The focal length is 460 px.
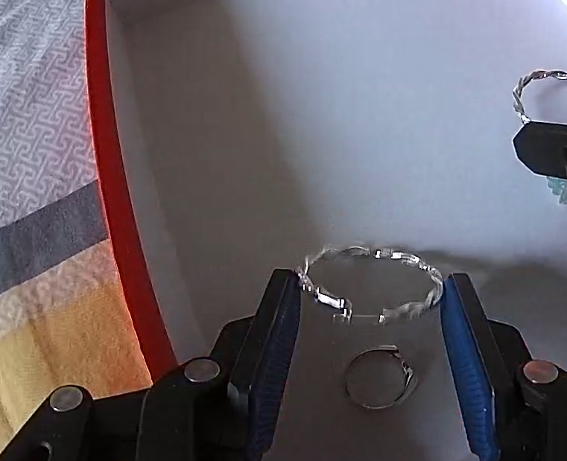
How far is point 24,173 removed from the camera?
0.155 m

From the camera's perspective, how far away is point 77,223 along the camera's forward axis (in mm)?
145

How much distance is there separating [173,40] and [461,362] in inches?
6.09

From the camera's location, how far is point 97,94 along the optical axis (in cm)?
12.5

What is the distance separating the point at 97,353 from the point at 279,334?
0.206 feet

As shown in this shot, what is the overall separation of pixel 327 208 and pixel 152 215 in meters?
0.054

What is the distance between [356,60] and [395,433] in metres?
0.130

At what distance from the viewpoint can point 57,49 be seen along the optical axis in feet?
0.592

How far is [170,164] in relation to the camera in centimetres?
15.1

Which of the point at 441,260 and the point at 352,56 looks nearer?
the point at 441,260

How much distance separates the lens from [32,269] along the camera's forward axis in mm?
139

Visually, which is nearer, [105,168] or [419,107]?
[105,168]

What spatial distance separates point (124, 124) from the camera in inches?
5.42

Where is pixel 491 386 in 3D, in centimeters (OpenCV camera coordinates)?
(3.6, 3.0, 7.4)

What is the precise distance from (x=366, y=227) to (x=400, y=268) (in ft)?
0.054

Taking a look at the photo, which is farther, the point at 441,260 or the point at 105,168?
the point at 441,260

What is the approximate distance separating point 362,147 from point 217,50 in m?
0.070

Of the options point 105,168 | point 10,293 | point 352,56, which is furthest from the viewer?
point 352,56

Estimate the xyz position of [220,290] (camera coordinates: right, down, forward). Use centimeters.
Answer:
(-1.9, 1.8, 13.5)

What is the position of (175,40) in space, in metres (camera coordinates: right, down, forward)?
(-0.046, -0.074, 0.170)

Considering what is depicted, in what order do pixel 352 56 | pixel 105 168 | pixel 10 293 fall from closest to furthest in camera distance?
pixel 105 168 → pixel 10 293 → pixel 352 56

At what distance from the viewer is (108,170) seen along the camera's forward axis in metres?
0.116

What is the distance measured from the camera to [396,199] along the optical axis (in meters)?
0.143
